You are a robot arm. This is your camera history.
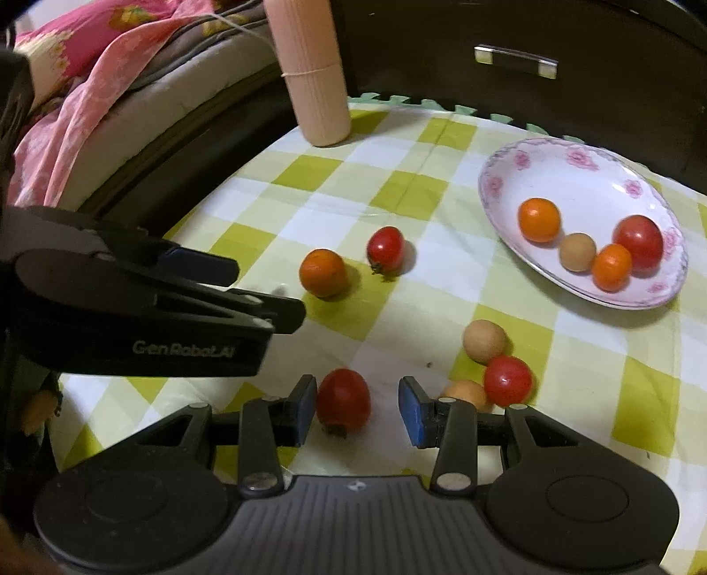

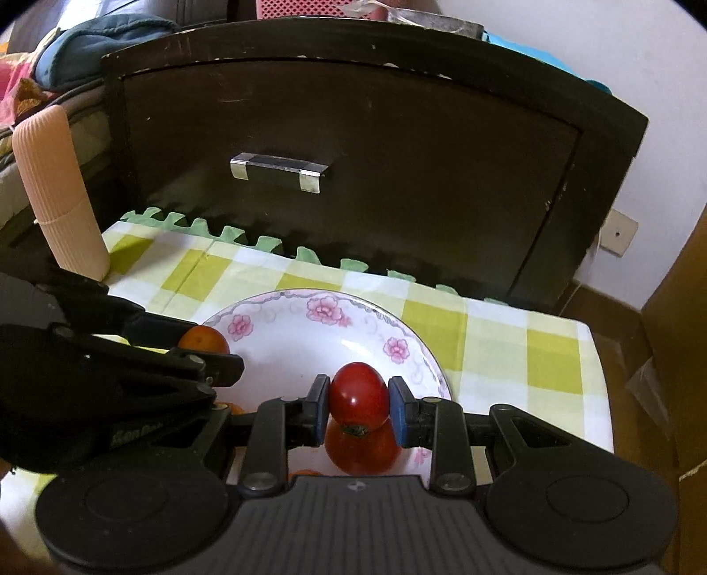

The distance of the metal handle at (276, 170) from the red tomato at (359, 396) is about 20.8 centimetres.
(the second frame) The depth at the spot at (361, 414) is 13.1 centimetres.
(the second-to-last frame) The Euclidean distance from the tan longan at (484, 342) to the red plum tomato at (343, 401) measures 8.6 centimetres.
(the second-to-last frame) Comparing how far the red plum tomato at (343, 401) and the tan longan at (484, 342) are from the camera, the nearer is the red plum tomato.
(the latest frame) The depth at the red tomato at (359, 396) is 13.2 centimetres.
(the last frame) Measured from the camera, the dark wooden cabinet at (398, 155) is 23.4 centimetres away.
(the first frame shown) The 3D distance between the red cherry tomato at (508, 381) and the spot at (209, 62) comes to 40.8 centimetres.
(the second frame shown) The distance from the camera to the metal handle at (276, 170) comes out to 25.7 centimetres.
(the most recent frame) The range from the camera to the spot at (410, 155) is 23.1 centimetres.
